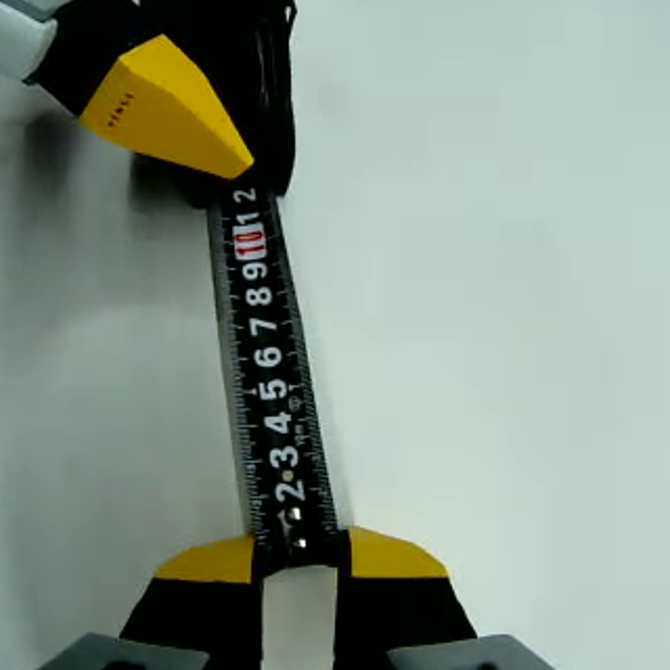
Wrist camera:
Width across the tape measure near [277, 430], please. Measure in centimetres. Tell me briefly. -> The physical width of the tape measure near [277, 430] comes out to 2.3 centimetres.
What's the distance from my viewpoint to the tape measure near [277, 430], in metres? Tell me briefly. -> The tape measure near [277, 430] lies at roughly 0.114 metres from the camera.
